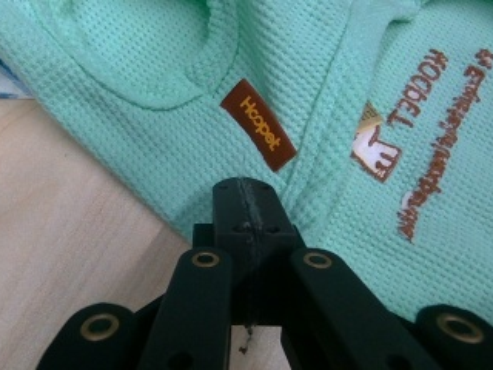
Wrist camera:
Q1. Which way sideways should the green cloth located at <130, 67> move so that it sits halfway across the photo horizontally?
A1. right

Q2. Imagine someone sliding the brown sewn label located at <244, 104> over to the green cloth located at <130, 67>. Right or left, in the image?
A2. left

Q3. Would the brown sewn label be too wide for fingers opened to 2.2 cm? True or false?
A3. false

